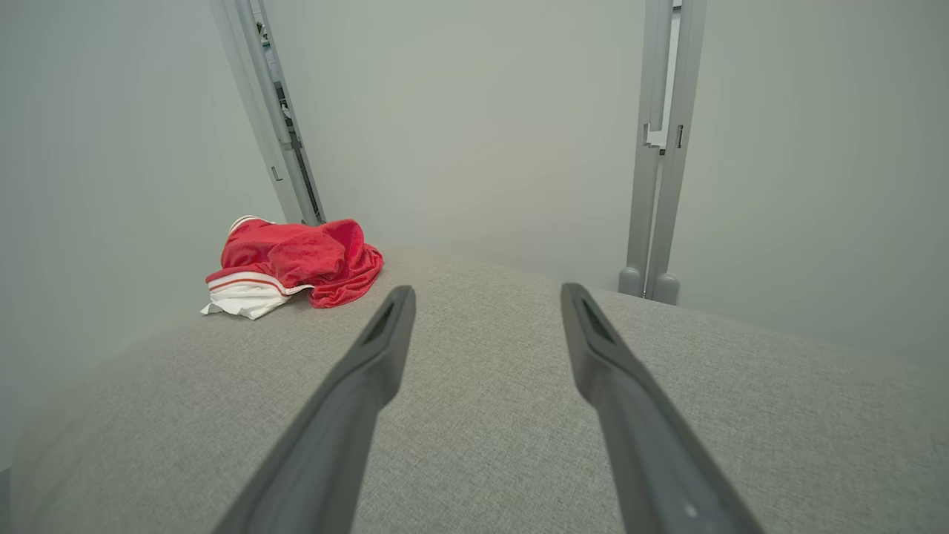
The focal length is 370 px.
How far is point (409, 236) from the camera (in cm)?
107.1
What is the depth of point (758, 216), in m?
0.560
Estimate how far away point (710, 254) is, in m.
0.626
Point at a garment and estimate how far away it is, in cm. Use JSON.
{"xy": [285, 260], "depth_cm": 44.9}
